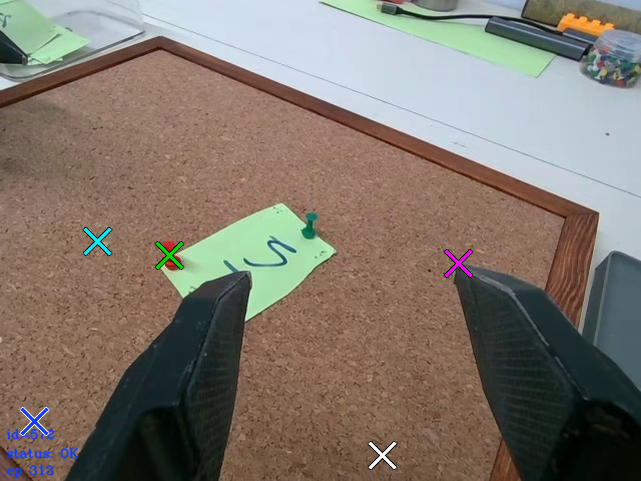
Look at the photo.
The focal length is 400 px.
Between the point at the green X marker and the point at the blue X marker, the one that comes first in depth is the point at the blue X marker.
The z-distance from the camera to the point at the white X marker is 14.3 centimeters.
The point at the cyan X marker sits 19.8 centimeters from the camera.
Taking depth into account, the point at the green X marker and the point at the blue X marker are 8.1 centimeters apart.
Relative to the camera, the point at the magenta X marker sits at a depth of 21.2 centimeters.
